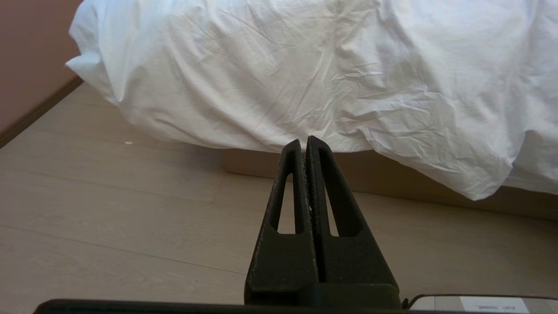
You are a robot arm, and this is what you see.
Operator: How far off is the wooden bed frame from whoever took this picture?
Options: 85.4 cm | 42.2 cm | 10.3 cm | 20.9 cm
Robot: 85.4 cm
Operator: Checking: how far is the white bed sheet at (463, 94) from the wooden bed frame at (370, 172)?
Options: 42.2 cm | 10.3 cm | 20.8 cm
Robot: 42.2 cm
